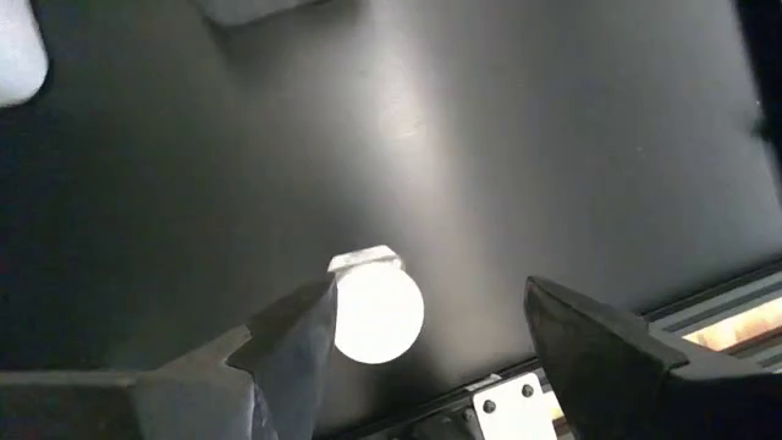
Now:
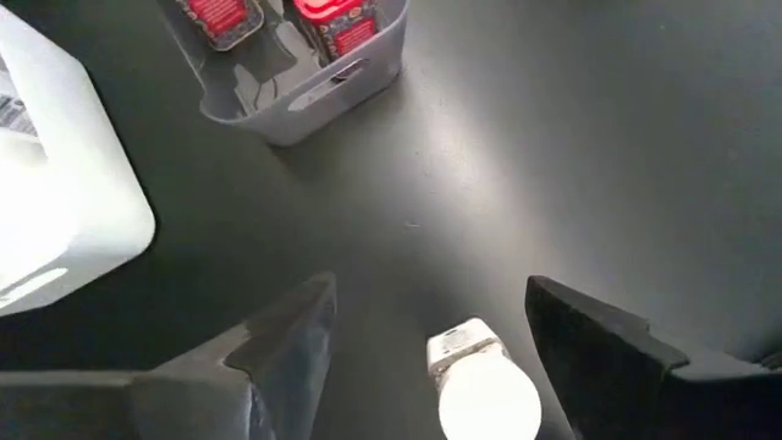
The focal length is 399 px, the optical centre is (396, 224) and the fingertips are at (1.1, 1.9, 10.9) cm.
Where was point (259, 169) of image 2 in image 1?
[190, 45]
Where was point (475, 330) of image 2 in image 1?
[380, 251]
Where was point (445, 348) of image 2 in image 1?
[347, 260]
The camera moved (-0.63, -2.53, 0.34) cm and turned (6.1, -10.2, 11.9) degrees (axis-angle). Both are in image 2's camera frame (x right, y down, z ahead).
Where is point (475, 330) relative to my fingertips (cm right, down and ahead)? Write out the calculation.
Same point in image 1: (380, 251)
Lens distortion: small
With the camera's turn undone = (380, 251) rotated by (-6.1, 10.2, -11.9) degrees = (462, 290)
Disparity in y = 290 − 330 = -40 px
Pixels from centre = 290 − 224 = 66 px
Depth = (focal length × move down − pixels from centre × move ahead) / disparity = (399 × (-2.53) − 66 × 0.34) / (-40) = (-1009.47 − 22.44) / (-40) = -1031.91 / (-40) = 25.8 cm
Right of the camera = (x − centre x) × depth / focal length = (475 − 396) × 25.8 / 399 = 5.1 cm
Down from the camera = (y − centre y) × depth / focal length = (330 − 224) × 25.8 / 399 = 6.9 cm
From the fingertips = (right, down, depth) − fingertips = (5.1, 6.9, 25.8) − (1.1, 1.9, 10.9) = (4.0, 5.0, 14.9) cm
Would closing now pinch that exact spot? no
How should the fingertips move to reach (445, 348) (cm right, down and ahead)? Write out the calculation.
Same point in image 1: (347, 260)
Lens distortion: small
With the camera's turn undone = (347, 260) rotated by (-6.1, 10.2, -11.9) degrees = (431, 305)
Disparity in y = 305 − 348 = -43 px
Pixels from centre = 305 − 224 = 81 px
Depth = (focal length × move down − pixels from centre × move ahead) / disparity = (399 × (-2.53) − 81 × 0.34) / (-43) = (-1009.47 − 27.54) / (-43) = -1037.01 / (-43) = 24.1 cm
Right of the camera = (x − centre x) × depth / focal length = (445 − 396) × 24.1 / 399 = 3.0 cm
Down from the camera = (y − centre y) × depth / focal length = (348 − 224) × 24.1 / 399 = 7.5 cm
From the fingertips = (right, down, depth) − fingertips = (3.0, 7.5, 24.1) − (1.1, 1.9, 10.9) = (1.9, 5.6, 13.2) cm
Would closing now pinch that exact spot? no
